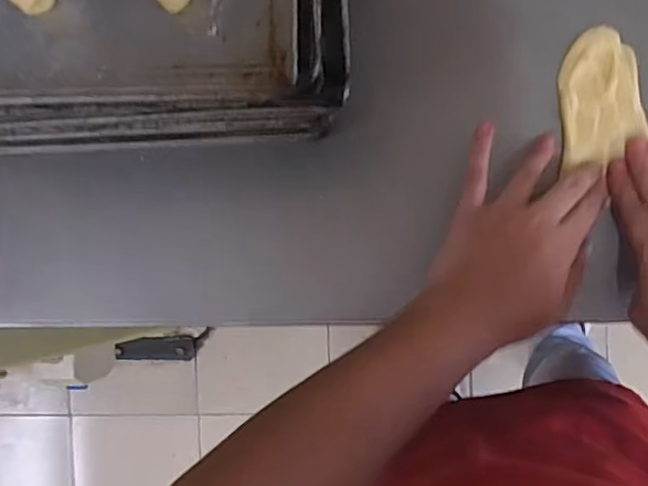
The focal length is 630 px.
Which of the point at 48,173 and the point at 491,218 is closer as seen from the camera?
the point at 491,218

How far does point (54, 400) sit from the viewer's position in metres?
1.550

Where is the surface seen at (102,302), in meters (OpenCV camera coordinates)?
(-0.206, 0.058, 0.598)

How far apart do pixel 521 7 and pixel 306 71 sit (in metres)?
0.249

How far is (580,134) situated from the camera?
1.575ft

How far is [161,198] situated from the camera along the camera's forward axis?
555 millimetres

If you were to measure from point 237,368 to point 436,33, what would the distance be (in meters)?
1.045

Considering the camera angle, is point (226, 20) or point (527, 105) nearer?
point (226, 20)

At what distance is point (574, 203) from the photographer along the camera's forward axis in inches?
17.47

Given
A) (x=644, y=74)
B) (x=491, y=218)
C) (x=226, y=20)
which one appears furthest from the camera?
(x=644, y=74)

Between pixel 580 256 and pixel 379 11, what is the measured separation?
25.9 centimetres

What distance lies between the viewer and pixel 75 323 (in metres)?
0.606

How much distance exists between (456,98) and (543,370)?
666mm

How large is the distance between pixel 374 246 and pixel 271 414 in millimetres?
215

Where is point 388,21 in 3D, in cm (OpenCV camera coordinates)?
(5.5, -18.0, 53.1)

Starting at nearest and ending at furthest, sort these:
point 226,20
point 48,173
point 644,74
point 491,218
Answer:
point 226,20, point 491,218, point 644,74, point 48,173

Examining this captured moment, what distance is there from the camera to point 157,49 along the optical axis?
1.198ft

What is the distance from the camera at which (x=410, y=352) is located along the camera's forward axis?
1.221 feet

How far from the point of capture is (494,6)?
51.9 cm

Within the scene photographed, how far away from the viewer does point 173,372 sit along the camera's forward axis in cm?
138.5

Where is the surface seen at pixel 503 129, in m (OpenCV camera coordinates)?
(0.146, -0.089, 0.503)

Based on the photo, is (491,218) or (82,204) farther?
(82,204)

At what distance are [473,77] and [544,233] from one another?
16.4 centimetres
